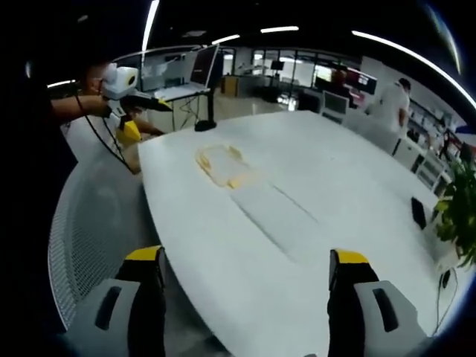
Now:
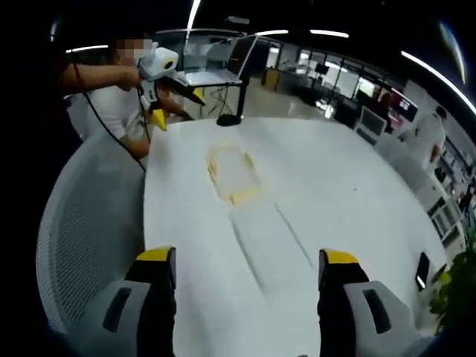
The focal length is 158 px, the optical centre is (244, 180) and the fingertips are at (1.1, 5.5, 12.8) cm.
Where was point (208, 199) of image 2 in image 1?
[209, 189]
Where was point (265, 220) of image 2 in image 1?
[265, 195]
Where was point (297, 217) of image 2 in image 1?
[292, 188]
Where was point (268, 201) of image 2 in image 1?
[263, 181]
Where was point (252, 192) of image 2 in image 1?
[247, 176]
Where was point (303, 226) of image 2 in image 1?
[300, 194]
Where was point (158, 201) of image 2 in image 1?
[160, 199]
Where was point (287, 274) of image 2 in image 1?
[299, 234]
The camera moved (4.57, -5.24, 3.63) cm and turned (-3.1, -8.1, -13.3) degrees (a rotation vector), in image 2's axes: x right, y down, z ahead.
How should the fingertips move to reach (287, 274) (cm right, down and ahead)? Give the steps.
In image 1: (299, 234)
Lens distortion: too large to triangulate
Estimated depth: about 23.7 cm
Right of the camera: about 7.6 cm
Down from the camera: about 16.5 cm
From the fingertips = (right, down, depth) - fingertips = (7.6, 16.5, 23.7) - (1.1, 5.5, 12.8) = (6.5, 11.0, 10.9) cm
Between the fingers? no
